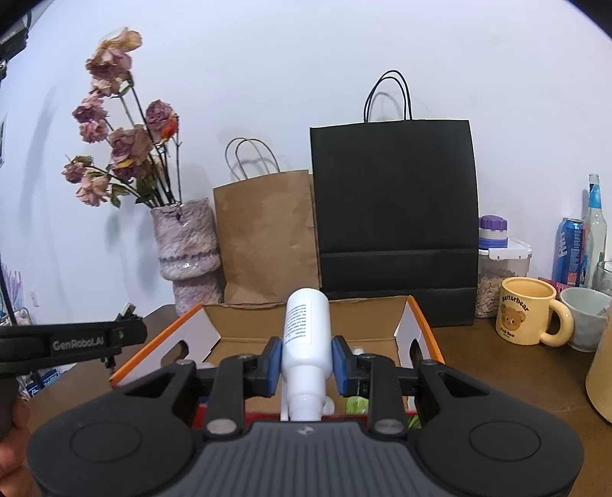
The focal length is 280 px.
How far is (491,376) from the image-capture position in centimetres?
29.0

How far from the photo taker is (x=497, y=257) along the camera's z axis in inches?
15.10

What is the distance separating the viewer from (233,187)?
0.534 m

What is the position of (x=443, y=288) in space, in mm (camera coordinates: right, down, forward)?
(219, 19, 422)

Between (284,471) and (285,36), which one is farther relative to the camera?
(285,36)

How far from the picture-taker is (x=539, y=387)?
0.241m

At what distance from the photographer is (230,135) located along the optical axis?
1.789 ft

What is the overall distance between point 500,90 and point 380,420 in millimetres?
642

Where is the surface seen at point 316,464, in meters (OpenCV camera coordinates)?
(0.002, 0.036, 0.045)

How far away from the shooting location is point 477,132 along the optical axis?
0.429 meters

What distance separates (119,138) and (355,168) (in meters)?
0.398

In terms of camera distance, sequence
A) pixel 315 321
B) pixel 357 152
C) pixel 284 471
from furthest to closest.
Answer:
pixel 357 152 → pixel 315 321 → pixel 284 471

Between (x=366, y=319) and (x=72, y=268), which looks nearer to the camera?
(x=366, y=319)

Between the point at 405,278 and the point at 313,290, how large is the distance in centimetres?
30.1

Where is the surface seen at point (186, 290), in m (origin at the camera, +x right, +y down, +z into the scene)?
(-0.250, 0.029, 0.551)

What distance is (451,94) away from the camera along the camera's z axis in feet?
1.370

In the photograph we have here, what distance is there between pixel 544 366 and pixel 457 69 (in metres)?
0.547

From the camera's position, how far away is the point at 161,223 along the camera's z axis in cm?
49.8

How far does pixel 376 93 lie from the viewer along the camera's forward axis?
0.456 metres

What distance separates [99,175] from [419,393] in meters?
0.618

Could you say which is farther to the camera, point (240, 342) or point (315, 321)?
point (240, 342)

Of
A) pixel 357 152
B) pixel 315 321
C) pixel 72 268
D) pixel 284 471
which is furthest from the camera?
pixel 72 268

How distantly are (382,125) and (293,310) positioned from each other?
0.357 meters
